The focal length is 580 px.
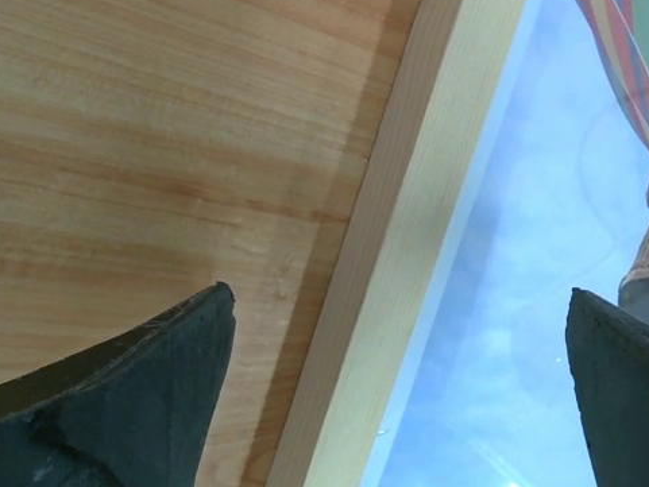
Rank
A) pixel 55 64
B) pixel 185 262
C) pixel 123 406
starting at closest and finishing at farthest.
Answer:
pixel 123 406 < pixel 55 64 < pixel 185 262

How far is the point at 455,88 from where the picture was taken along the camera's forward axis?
0.539 feet

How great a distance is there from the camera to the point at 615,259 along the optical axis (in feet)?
0.742

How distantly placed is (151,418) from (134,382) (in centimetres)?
1.0

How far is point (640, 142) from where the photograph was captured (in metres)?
0.212

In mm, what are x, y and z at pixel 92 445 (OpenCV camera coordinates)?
(-32, 28, 86)

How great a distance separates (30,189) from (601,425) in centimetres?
13.5

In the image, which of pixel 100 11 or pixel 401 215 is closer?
pixel 100 11

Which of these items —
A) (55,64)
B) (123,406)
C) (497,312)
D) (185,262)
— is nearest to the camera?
(123,406)

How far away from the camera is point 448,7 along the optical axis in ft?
0.526

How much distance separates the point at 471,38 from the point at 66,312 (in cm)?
12.9

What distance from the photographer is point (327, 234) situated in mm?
172

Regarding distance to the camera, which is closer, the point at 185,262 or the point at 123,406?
the point at 123,406

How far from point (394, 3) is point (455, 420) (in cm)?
14.5

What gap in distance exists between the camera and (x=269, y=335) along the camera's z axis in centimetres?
17.4

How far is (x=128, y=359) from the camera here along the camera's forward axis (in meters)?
0.100

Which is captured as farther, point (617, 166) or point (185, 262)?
point (617, 166)

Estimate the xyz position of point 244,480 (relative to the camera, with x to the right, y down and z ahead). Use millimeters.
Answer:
(-24, 73, 186)

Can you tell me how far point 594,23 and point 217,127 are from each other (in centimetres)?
13.0

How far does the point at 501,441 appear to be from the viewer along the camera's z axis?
228mm

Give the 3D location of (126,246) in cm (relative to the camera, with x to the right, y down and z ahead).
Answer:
(-4.8, 0.1, 15.1)

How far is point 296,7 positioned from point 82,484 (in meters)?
0.117

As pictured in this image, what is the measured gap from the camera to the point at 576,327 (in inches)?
5.29
